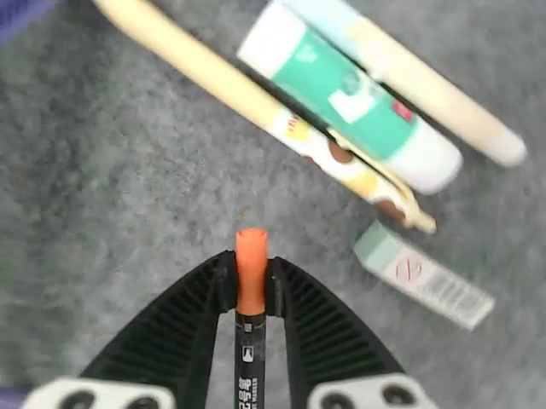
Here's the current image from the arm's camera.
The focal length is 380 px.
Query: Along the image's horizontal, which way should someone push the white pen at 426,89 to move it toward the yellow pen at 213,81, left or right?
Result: Left
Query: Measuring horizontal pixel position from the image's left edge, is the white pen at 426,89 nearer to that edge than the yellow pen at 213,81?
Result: No
